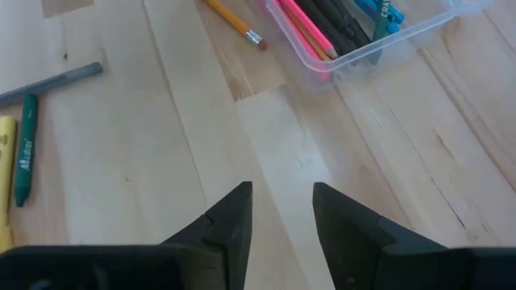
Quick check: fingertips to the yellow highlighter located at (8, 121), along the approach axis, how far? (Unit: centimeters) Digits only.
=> 9.7
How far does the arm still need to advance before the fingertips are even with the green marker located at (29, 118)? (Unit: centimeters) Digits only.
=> 10.0
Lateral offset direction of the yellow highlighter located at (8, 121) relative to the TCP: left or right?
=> left
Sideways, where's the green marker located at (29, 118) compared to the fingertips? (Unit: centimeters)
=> left 18.9
